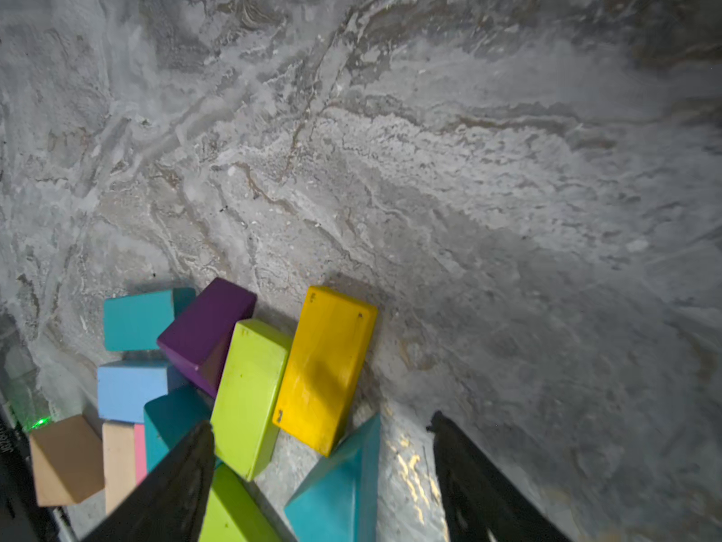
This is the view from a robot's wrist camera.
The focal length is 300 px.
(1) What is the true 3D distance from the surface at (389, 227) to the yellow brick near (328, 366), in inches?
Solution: 2 in
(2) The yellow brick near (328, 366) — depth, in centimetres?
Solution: 12 cm
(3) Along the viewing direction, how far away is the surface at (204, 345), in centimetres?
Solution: 13 cm
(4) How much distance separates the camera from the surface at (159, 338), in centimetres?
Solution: 13 cm
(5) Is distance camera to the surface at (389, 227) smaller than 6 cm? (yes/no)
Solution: No
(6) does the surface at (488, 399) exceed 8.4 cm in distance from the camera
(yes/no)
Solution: Yes
